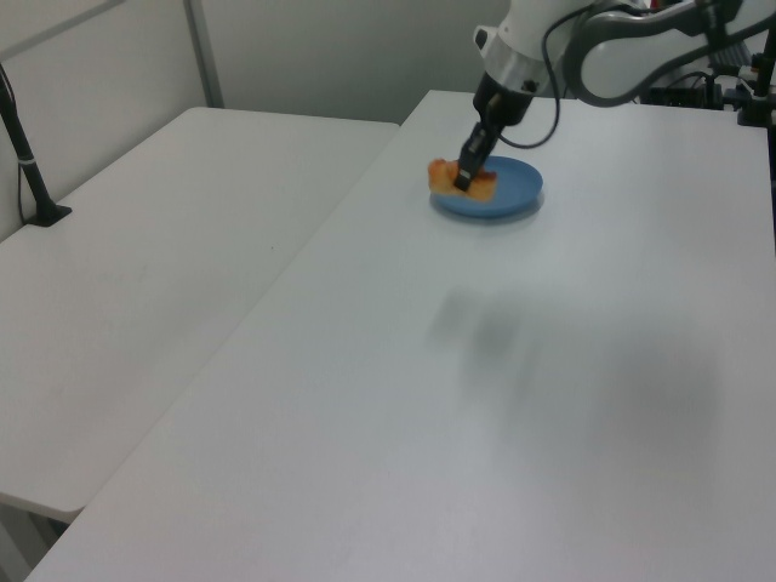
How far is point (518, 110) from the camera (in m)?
0.984
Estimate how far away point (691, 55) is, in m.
0.809
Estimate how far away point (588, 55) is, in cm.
82.2
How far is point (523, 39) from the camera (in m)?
0.913
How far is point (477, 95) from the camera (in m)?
1.001
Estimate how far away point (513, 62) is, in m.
0.930
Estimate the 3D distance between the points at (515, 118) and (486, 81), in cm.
6.2
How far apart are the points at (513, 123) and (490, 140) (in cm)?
4.4
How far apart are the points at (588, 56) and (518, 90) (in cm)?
14.1
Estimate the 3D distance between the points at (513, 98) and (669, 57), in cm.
21.3
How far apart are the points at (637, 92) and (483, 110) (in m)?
0.216
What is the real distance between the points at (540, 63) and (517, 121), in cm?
9.4
